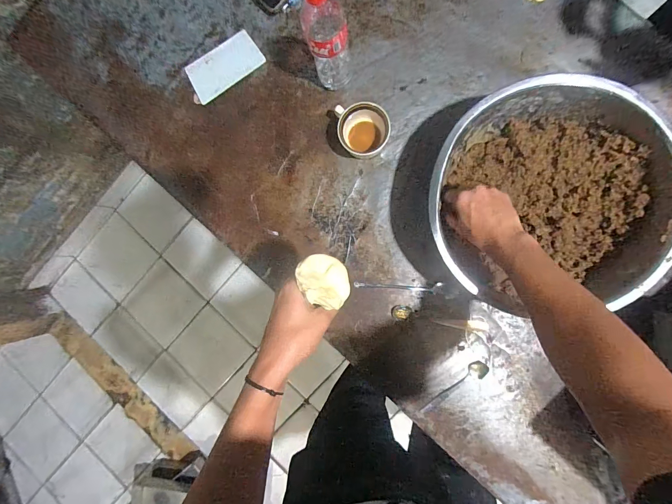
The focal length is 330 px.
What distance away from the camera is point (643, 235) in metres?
0.507

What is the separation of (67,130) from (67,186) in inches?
10.30

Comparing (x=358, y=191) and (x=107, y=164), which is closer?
(x=358, y=191)

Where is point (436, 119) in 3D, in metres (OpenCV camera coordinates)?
(0.190, -0.250, 0.633)

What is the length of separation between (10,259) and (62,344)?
18.44 inches

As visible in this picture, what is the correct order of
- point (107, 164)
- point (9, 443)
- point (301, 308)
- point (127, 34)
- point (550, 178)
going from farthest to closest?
point (9, 443), point (107, 164), point (127, 34), point (550, 178), point (301, 308)

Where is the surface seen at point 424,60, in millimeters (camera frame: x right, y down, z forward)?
(167, -361, 631)

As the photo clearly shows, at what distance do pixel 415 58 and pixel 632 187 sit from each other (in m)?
0.423

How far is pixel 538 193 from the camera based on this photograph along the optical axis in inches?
22.35

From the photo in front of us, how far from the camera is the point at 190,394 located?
1.538 meters

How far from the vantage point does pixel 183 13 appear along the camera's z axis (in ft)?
2.246

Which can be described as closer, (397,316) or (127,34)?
(397,316)

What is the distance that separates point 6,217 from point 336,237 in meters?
1.298

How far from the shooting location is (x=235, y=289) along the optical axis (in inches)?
56.35

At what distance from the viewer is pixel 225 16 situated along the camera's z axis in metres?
0.670

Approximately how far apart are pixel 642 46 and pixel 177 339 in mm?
1740

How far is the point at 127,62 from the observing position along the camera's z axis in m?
0.710

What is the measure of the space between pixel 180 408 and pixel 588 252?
1.659 metres

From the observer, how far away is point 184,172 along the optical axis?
686mm

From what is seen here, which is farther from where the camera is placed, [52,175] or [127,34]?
[52,175]

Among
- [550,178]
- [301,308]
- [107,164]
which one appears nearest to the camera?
[301,308]

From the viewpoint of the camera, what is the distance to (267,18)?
66.3 cm

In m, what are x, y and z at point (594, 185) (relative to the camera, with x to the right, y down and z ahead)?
(0.418, -0.108, 0.543)
